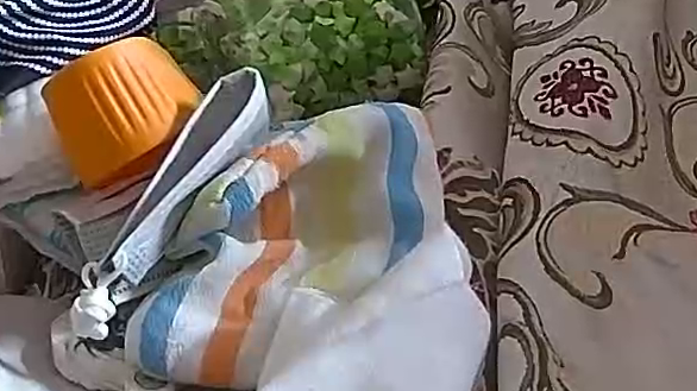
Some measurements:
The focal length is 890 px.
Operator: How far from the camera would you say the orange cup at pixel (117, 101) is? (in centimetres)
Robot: 29.5
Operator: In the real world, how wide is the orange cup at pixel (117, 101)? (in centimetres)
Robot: 5.0
